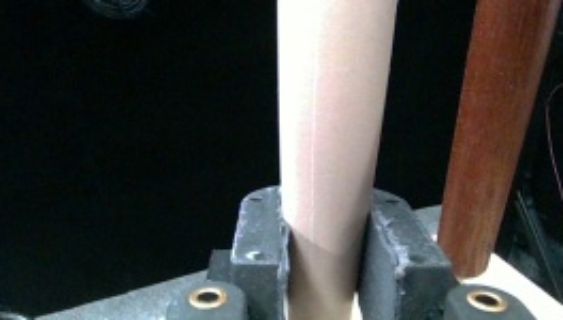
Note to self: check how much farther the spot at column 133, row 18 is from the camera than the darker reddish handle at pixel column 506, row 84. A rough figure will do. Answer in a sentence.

The gap is 781 mm.

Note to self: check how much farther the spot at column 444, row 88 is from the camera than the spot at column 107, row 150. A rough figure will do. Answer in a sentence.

The gap is 265 mm.

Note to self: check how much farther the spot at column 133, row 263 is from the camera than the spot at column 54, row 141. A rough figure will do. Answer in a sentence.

The gap is 188 mm.

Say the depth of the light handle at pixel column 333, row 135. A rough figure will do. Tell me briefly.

Roughly 78 mm.

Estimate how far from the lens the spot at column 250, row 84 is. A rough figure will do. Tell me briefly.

Looks like 1055 mm.

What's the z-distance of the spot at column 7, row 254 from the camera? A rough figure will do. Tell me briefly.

Somewhere near 1024 mm.

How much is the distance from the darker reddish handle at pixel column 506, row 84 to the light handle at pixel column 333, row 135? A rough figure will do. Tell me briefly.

Roughly 67 mm in a straight line.

